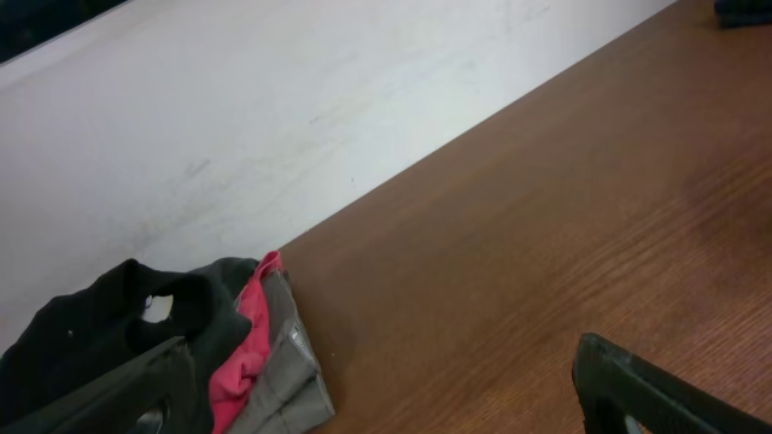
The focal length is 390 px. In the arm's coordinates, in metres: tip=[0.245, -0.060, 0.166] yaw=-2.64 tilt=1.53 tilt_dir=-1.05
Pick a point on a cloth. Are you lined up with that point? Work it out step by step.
Cloth: at (232, 383)
Where the gripper would land, going straight down: below the image
Error right in the image ≈ -0.186 m
Error up in the image ≈ 0.134 m
Image right, in the arm's axes = (cos(yaw), sin(yaw)) = (cos(-2.64), sin(-2.64)) = (-0.877, -0.481)
Image up, in the arm's axes = (-sin(yaw), cos(yaw)) = (0.481, -0.877)
Move = error right × image right + error up × image up = -0.186 × (-0.877, -0.481) + 0.134 × (0.481, -0.877) = (0.228, -0.028) m
New position = tip + move = (0.245, -0.060) + (0.228, -0.028) = (0.473, -0.088) m
Length of the move = √(0.228² + (-0.028)²) = 0.230 m
Lined up (within 0.02 m)? 0.230 ≥ 0.02, so no
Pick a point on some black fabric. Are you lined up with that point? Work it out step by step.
Black fabric: at (87, 333)
Where the gripper would land, going straight down: below the image
Error right in the image ≈ -0.314 m
Error up in the image ≈ 0.180 m
Image right, in the arm's axes = (cos(yaw), sin(yaw)) = (cos(-2.64), sin(-2.64)) = (-0.877, -0.481)
Image up, in the arm's axes = (-sin(yaw), cos(yaw)) = (0.481, -0.877)
Move = error right × image right + error up × image up = -0.314 × (-0.877, -0.481) + 0.180 × (0.481, -0.877) = (0.362, -0.007) m
New position = tip + move = (0.245, -0.060) + (0.362, -0.007) = (0.607, -0.067) m
Length of the move = √(0.362² + (-0.007)²) = 0.362 m
Lined up (within 0.02 m)? 0.362 ≥ 0.02, so no
